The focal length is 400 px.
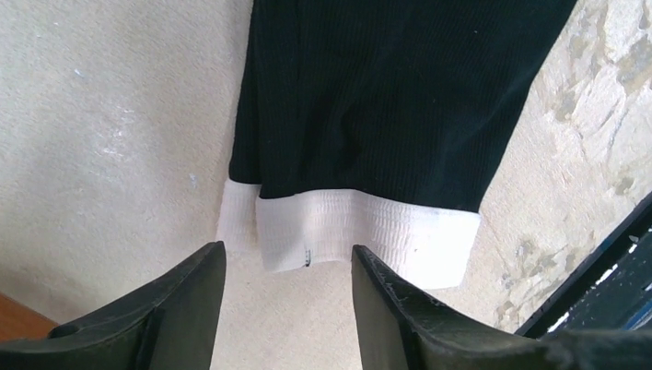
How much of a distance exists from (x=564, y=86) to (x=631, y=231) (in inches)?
5.11

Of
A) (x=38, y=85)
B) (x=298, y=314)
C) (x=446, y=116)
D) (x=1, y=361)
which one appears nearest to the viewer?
(x=1, y=361)

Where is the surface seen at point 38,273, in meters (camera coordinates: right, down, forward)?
(-0.124, 0.038, 0.164)

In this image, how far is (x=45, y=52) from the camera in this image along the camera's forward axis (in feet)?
0.443

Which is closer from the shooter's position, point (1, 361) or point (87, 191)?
point (1, 361)

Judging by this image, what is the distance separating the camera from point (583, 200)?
9.78 inches

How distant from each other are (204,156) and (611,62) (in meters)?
0.213

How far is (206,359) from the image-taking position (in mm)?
116

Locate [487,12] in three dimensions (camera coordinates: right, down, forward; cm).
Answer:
(6.8, -7.3, 17.0)

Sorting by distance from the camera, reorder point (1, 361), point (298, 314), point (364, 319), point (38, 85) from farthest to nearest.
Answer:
point (298, 314) > point (38, 85) > point (364, 319) > point (1, 361)

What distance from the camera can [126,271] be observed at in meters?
0.175

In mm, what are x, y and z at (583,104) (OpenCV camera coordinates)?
(139, -43, 220)

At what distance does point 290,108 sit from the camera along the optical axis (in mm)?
162

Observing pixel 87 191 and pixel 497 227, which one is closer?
pixel 87 191

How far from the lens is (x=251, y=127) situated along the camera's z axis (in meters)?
0.163

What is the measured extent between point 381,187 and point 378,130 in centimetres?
2.3

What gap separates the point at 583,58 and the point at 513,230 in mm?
99

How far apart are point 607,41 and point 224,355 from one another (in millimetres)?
258

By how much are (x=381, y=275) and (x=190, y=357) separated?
0.176ft

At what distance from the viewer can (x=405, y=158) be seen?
6.39 inches

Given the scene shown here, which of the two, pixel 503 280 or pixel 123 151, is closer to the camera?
pixel 123 151

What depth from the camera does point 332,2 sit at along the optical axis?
155 mm

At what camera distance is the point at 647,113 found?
237 millimetres
